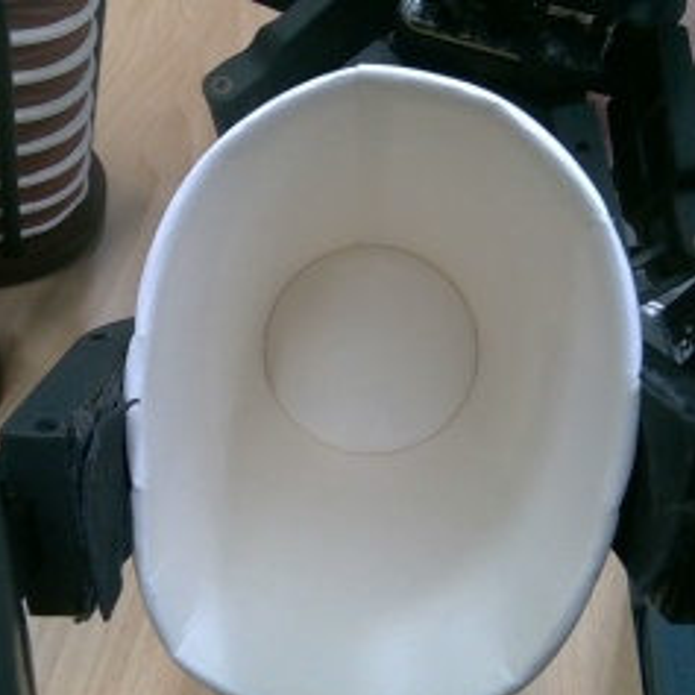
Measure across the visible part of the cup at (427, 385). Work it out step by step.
Physical span ≈ 6.5 cm
Edge pixels: (124, 385), (637, 385)
Span in the image = 637 - 124 = 513 px
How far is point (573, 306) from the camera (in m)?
0.085
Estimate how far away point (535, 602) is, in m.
0.080
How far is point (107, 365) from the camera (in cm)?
8.4
